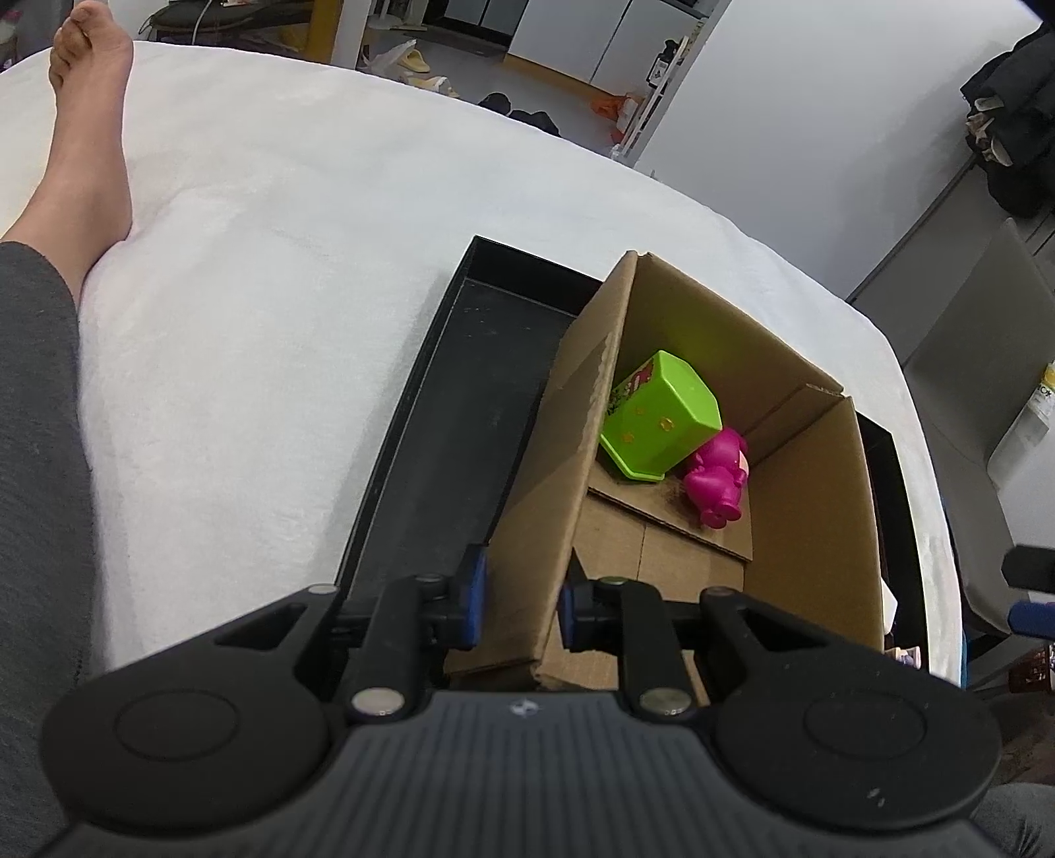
Query: From this view, does the green container located at [664, 412] appear wider than 4 cm?
Result: Yep.
Query: Tell me if the green container located at [664, 412] is up or down from the cardboard box located at [808, 549] in this photo.
Result: Up.
Query: Is it left or right that the cardboard box located at [808, 549] needs to move in order to be horizontally centred in the image?
Result: Left.
